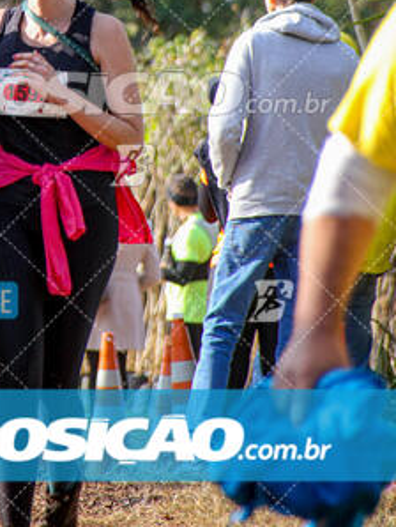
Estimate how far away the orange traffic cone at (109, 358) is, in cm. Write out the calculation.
Endpoints: (109, 333), (109, 390)
Real size ≈ 24.0 cm
Apparent size = 390 − 333 = 57 px
Focal length ≈ 2650 px
Distance = focal length × real size ÷ apparent size = 2650 × 24.0 ÷ 57 = 1115.8 cm
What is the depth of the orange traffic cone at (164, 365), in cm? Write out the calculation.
Endpoints: (165, 335), (165, 389)
Real size ≈ 25.9 cm
Apparent size = 389 − 335 = 54 px
Distance = focal length × real size ÷ apparent size = 2650 × 25.9 ÷ 54 = 1271.0 cm
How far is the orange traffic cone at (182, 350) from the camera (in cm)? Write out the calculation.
Endpoints: (181, 320), (182, 389)
Real size ≈ 31.1 cm
Apparent size = √((182 − 181)² + (389 − 320)²) = 69 px
Distance = focal length × real size ÷ apparent size = 2650 × 31.1 ÷ 69 = 1194.4 cm
